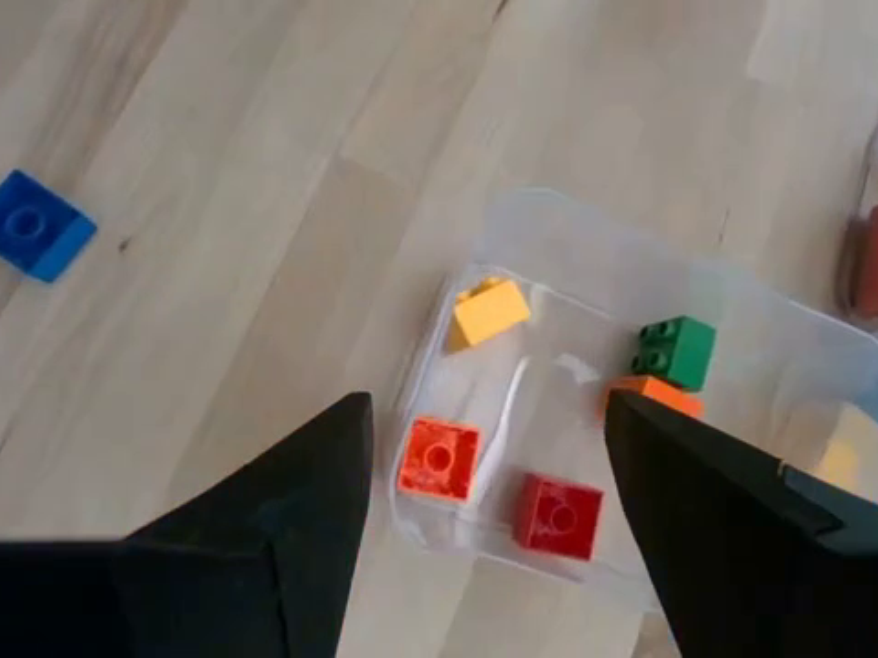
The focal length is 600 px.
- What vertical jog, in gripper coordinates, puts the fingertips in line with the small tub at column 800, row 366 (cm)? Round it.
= down: 8
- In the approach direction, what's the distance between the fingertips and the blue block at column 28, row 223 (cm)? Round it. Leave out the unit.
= 14
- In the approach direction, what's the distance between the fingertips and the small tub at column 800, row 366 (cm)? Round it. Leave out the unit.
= 20
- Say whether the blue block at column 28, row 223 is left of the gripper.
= Yes
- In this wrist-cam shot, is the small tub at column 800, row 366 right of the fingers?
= Yes
